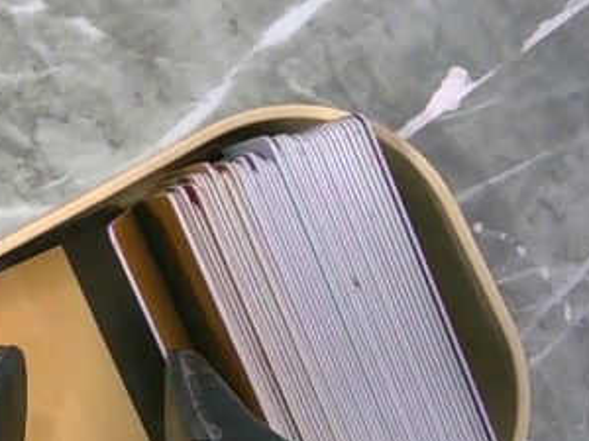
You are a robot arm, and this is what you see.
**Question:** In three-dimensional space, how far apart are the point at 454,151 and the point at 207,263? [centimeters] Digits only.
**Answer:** 9.9

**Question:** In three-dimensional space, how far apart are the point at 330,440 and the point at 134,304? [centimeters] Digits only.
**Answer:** 4.7

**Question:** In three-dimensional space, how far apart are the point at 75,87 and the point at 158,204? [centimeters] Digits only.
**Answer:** 6.3

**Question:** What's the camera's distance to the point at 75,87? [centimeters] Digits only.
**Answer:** 20.1

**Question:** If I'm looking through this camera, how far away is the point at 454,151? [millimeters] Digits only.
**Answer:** 229

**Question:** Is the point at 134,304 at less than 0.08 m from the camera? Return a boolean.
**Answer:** false

